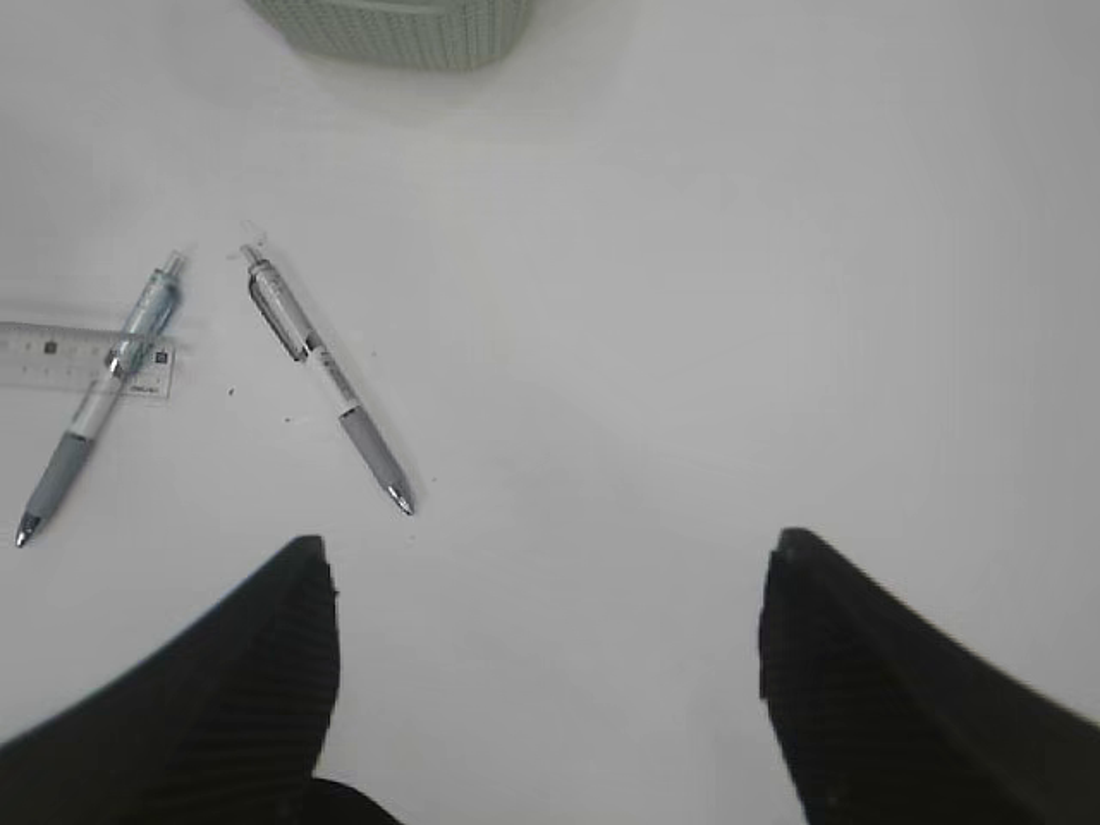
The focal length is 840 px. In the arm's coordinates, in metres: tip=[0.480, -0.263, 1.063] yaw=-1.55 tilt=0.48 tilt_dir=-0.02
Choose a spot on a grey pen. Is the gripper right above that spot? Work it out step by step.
Grey pen: pixel (329, 380)
Going straight down, the gripper lands at: (523, 465)
Offset right in the image ≈ -0.090 m
Offset up in the image ≈ 0.041 m
Image right, in the arm's axes = (cos(yaw), sin(yaw)) = (cos(-1.55), sin(-1.55)) = (0.021, -1.000)
Image up, in the arm's axes = (-sin(yaw), cos(yaw)) = (1.000, 0.021)
Move = offset right × image right + offset up × image up = -0.090 × (0.021, -1.000) + 0.041 × (1.000, 0.021) = (0.039, 0.091) m
Goal = tip + move = (0.480, -0.263) + (0.039, 0.091) = (0.519, -0.172) m
Length of the move = √(0.039² + 0.091²) = 0.099 m
Lined up (within 0.02 m)? 0.099 ≥ 0.02, so no
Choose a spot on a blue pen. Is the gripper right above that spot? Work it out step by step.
Blue pen: pixel (95, 404)
Going straight down, the gripper lands at: (523, 465)
Offset right in the image ≈ -0.195 m
Offset up in the image ≈ 0.030 m
Image right, in the arm's axes = (cos(yaw), sin(yaw)) = (cos(-1.55), sin(-1.55)) = (0.021, -1.000)
Image up, in the arm's axes = (-sin(yaw), cos(yaw)) = (1.000, 0.021)
Move = offset right × image right + offset up × image up = -0.195 × (0.021, -1.000) + 0.030 × (1.000, 0.021) = (0.026, 0.196) m
Goal = tip + move = (0.480, -0.263) + (0.026, 0.196) = (0.506, -0.067) m
Length of the move = √(0.026² + 0.196²) = 0.198 m
Lined up (within 0.02 m)? 0.198 ≥ 0.02, so no
